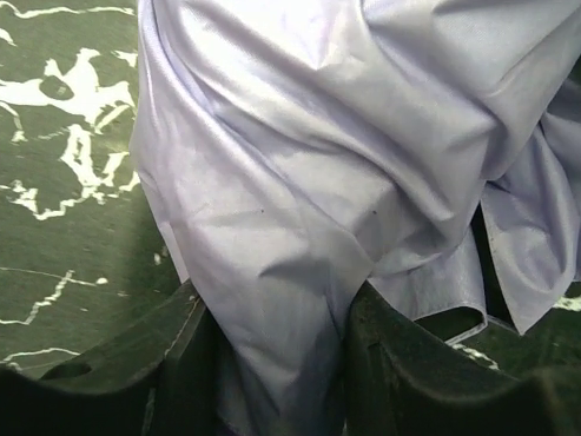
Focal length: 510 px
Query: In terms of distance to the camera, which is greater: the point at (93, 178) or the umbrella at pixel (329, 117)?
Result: The point at (93, 178).
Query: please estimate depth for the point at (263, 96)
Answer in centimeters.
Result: Approximately 8.8 cm.
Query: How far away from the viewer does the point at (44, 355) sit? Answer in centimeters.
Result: Approximately 15.4 cm.
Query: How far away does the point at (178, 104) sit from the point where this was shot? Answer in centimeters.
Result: Approximately 9.4 cm.
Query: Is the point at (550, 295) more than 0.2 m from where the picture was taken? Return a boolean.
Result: False
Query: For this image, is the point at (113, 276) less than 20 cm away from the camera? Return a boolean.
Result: True
